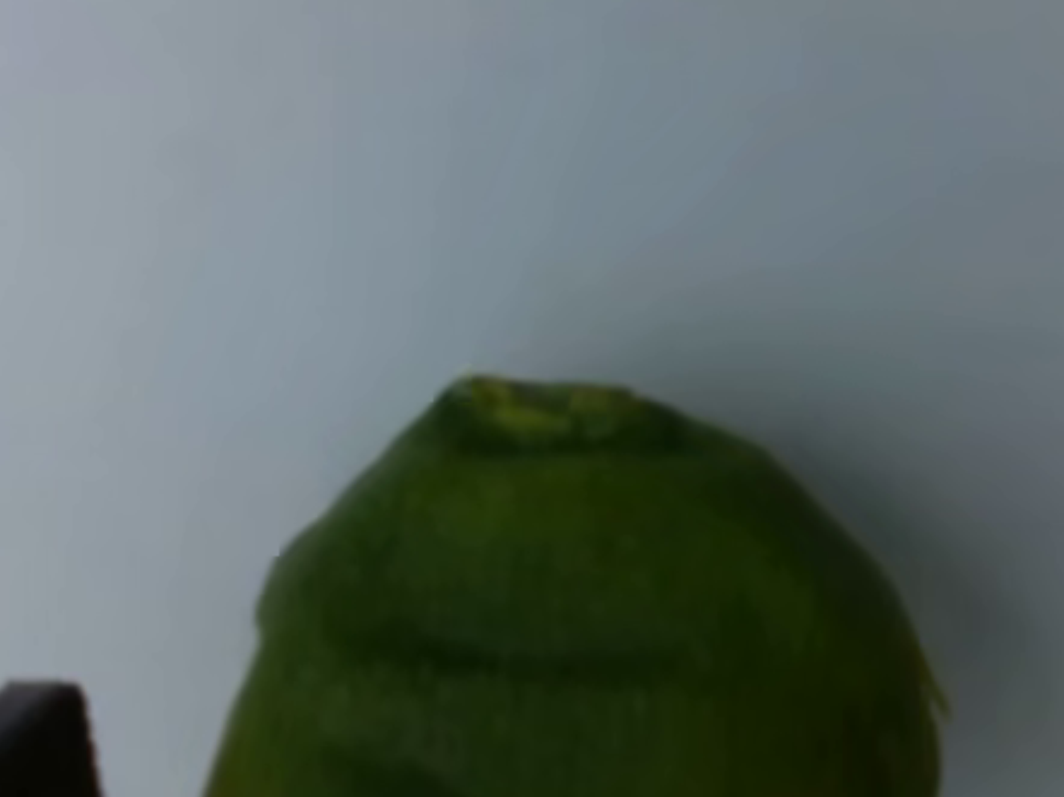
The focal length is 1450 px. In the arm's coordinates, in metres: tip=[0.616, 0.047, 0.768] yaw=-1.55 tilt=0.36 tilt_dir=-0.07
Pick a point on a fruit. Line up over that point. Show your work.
Fruit: at (578, 653)
Going straight down, the gripper lands at: (679, 745)
Gap right in the image ~ -0.008 m
Gap up in the image ~ 0.010 m
Image right, in the arm's axes = (cos(yaw), sin(yaw)) = (cos(-1.55), sin(-1.55)) = (0.021, -1.000)
Image up, in the arm's axes = (-sin(yaw), cos(yaw)) = (1.000, 0.021)
Move = gap right * image right + gap up * image up = -0.008 * (0.021, -1.000) + 0.010 * (1.000, 0.021) = (0.010, 0.008) m
Target = tip + move = (0.616, 0.047) + (0.010, 0.008) = (0.626, 0.055) m
Length of the move = sqrt(0.010**2 + 0.008**2) = 0.013 m
Lined up to begin with (within 0.02 m)? 0.013 < 0.02, so yes
